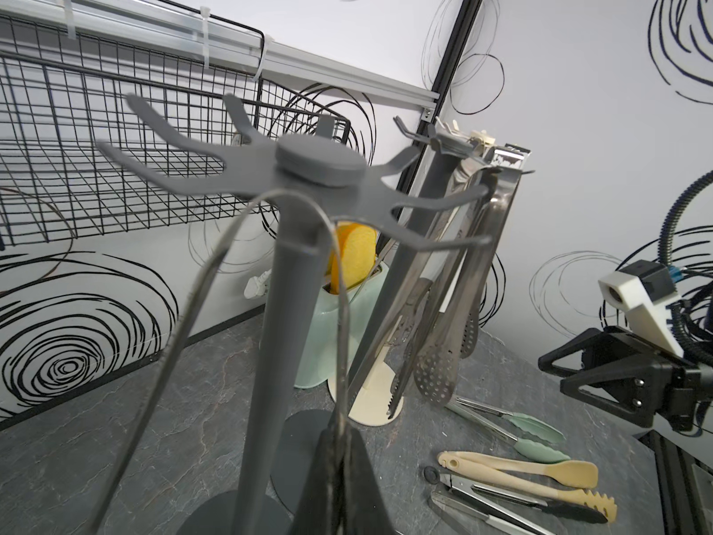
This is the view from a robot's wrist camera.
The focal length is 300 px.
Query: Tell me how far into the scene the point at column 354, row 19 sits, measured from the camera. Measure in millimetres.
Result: About 468 mm.
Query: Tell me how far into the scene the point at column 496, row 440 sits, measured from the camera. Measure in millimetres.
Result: About 531 mm.
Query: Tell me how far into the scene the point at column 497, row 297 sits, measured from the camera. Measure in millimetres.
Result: About 794 mm.
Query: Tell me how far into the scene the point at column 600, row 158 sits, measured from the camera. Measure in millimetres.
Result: About 609 mm.
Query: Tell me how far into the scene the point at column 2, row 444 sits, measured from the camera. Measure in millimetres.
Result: About 314 mm.
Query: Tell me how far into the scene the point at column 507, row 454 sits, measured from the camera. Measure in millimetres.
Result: About 516 mm.
